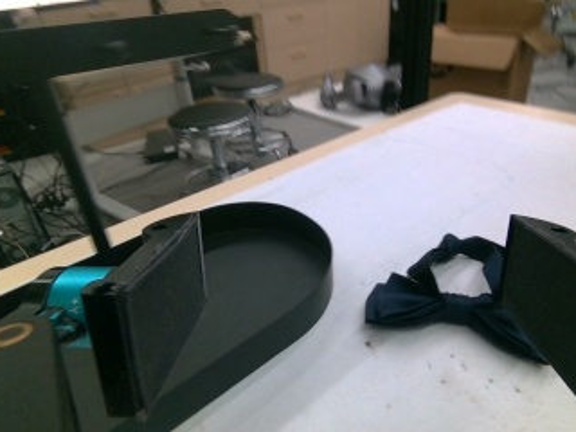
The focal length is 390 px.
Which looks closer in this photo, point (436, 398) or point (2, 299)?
point (436, 398)

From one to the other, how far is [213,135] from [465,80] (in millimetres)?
1399

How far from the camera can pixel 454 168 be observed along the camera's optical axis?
0.455m

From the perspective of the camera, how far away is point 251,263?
341 millimetres

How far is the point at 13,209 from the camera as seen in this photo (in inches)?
56.86

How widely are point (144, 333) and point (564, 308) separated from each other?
0.079 m

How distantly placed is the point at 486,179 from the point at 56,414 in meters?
0.459

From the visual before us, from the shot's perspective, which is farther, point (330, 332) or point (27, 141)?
point (27, 141)

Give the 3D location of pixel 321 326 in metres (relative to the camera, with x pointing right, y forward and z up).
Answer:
(0.024, 0.274, -0.078)

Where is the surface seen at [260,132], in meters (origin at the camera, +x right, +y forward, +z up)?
(-0.143, 2.086, 0.443)

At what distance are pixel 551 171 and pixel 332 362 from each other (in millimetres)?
355

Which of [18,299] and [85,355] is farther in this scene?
[18,299]

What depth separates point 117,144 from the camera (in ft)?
8.326

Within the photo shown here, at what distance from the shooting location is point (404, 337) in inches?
10.13

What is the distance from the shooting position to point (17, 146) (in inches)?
95.71

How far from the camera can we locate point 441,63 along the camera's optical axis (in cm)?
204.8

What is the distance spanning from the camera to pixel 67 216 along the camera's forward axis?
1.794 meters
